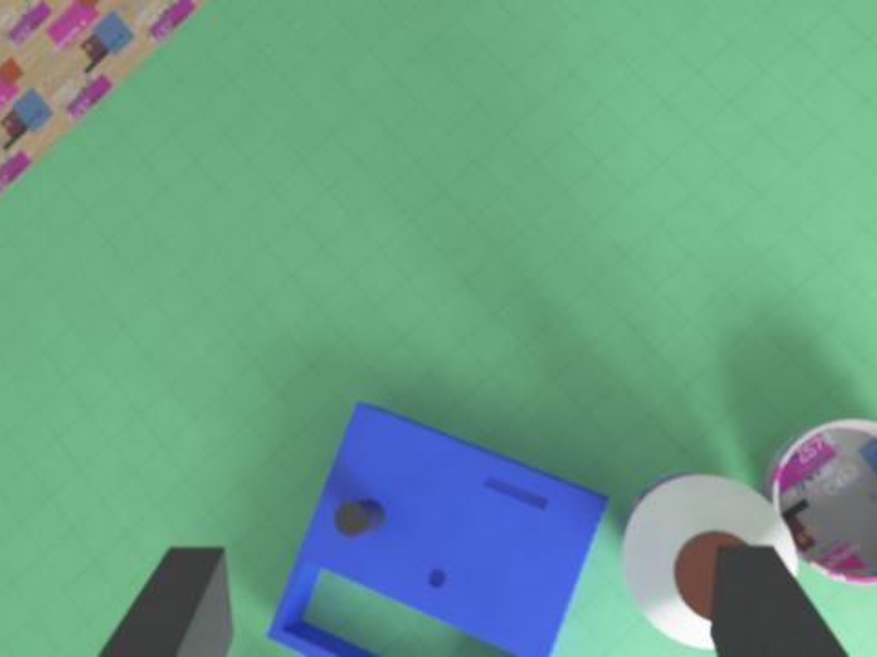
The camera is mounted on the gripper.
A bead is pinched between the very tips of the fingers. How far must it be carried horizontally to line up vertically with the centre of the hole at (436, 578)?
9.0 centimetres
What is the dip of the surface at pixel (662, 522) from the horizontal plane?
63 degrees
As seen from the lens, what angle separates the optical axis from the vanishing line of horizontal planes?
75 degrees
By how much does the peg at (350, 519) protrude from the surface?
3.6 centimetres
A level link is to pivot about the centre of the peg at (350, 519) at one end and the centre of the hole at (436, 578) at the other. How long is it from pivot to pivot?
5.0 centimetres
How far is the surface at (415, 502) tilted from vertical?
90 degrees
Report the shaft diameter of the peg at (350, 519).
1.8 centimetres
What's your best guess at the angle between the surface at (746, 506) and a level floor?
63 degrees
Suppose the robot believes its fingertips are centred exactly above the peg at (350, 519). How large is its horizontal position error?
12.0 centimetres
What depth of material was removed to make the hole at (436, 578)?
0.5 centimetres
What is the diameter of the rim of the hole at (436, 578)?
1.0 centimetres
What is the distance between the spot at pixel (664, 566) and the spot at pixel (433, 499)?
18.6 centimetres
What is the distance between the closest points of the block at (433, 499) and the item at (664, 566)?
1.4 centimetres
